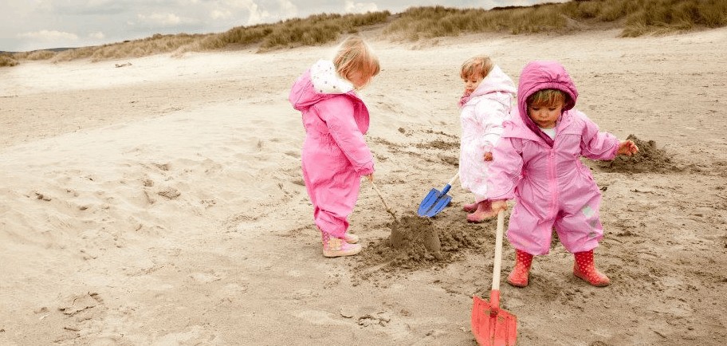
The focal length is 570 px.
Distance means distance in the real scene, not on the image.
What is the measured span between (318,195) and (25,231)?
6.66ft

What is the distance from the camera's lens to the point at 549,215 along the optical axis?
10.3ft

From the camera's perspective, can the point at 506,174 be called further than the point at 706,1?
No

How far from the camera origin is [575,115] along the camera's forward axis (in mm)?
3121

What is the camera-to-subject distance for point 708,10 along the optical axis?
39.7 ft

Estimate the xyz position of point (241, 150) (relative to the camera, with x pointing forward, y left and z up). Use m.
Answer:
(5.97, 1.27, 0.24)

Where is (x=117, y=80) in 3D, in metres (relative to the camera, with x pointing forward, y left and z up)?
(17.16, 7.35, 2.77)

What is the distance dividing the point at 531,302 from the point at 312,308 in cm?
122

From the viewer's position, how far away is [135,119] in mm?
8117

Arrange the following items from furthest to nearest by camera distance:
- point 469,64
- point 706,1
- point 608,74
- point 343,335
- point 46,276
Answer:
point 706,1 > point 608,74 > point 469,64 > point 46,276 > point 343,335

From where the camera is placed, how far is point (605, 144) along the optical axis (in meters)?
3.12

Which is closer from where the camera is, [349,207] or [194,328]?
[194,328]

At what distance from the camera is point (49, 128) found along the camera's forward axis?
8.24m

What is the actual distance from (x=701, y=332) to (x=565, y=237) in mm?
794

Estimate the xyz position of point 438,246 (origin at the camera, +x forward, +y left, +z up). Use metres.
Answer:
(3.86, -0.50, -0.50)

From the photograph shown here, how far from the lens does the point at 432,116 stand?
8453 mm

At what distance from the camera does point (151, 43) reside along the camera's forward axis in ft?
89.1

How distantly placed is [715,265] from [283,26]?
833 inches

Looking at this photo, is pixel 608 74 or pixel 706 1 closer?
pixel 608 74

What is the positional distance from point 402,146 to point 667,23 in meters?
9.06

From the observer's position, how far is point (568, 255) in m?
3.74

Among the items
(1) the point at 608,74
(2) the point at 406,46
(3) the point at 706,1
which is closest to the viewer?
(1) the point at 608,74

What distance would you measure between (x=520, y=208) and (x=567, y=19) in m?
13.6
